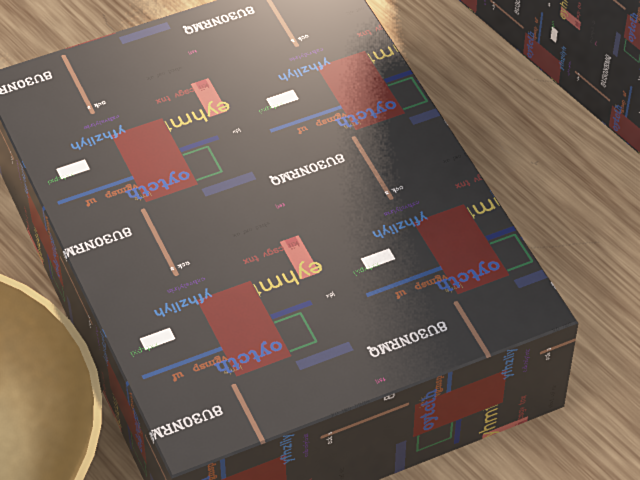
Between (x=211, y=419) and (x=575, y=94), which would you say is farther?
(x=575, y=94)

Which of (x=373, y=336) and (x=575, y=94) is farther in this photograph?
(x=575, y=94)

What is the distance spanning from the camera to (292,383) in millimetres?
741

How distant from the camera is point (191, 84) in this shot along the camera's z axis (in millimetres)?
833

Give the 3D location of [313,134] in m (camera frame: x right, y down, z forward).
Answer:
(-0.003, -0.043, 0.816)

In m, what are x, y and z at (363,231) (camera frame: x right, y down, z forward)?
(0.017, -0.003, 0.785)

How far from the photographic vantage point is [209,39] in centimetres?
84.9

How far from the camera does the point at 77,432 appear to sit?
2.498ft

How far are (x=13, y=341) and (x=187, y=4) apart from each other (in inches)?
8.69

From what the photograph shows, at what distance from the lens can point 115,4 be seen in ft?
3.095

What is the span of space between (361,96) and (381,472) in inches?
6.17

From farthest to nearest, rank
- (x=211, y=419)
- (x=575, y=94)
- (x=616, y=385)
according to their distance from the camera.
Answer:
(x=575, y=94) → (x=616, y=385) → (x=211, y=419)

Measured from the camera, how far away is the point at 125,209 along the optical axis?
2.597ft

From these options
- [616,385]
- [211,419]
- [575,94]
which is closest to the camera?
[211,419]

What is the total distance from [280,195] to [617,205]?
0.526 ft

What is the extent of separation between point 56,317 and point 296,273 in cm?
9.3

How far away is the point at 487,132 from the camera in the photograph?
0.894m

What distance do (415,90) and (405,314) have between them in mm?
114

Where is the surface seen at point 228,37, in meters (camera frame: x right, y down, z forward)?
(-0.038, -0.085, 0.849)

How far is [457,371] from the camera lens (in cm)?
74.7

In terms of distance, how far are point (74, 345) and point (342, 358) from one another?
0.103 meters

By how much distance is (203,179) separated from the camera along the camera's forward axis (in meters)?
0.801
